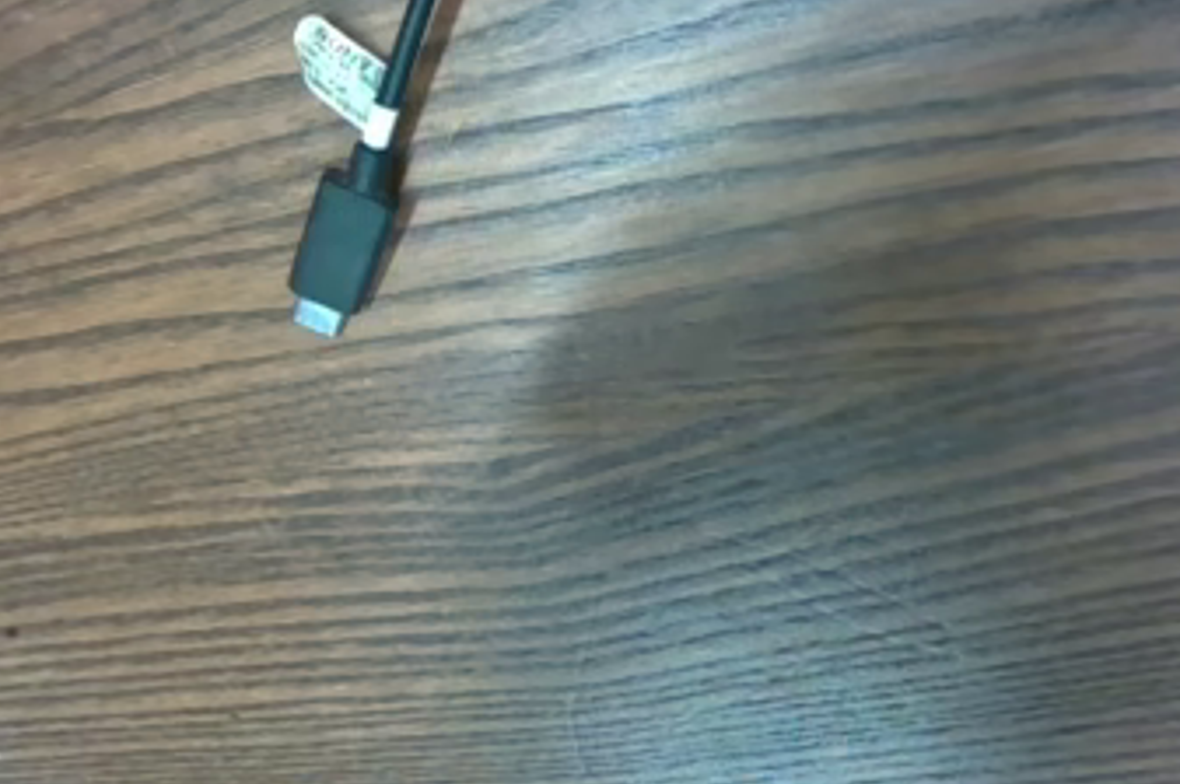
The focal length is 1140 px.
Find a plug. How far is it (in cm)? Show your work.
Pixel: (351, 211)
Edges: (305, 227), (388, 253)
Span in pixels = sqrt((388 - 305)^2 + (253 - 227)^2) = 87 px
Real span: about 1.4 cm
Depth = focal length * real span / span in pixels = 1140 * 1.4 / 87 = 18.3 cm
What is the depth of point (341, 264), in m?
0.177
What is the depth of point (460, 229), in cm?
17.8
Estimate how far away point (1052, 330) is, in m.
0.160
